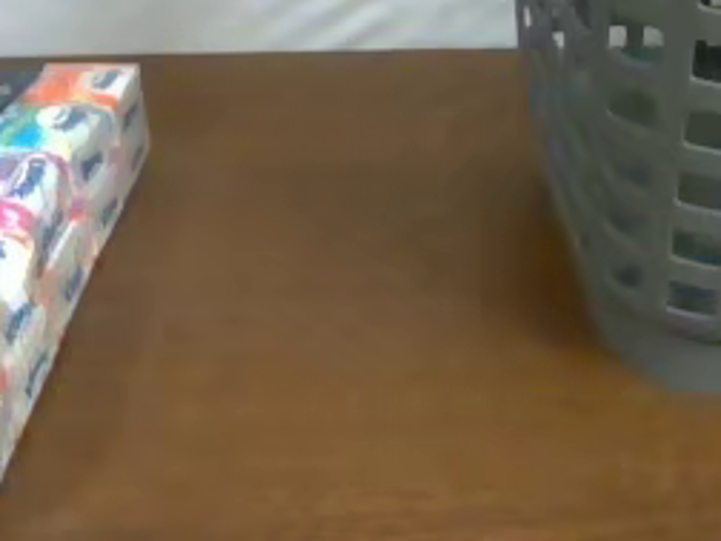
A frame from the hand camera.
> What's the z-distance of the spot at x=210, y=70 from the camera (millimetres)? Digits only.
596
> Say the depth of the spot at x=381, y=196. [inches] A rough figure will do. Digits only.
18
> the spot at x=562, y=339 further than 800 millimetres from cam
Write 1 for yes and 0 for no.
0
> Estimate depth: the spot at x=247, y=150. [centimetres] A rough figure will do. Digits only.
51
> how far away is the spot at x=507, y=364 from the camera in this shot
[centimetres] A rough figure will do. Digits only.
37
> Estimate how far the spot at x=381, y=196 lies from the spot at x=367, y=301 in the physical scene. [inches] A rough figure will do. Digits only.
3
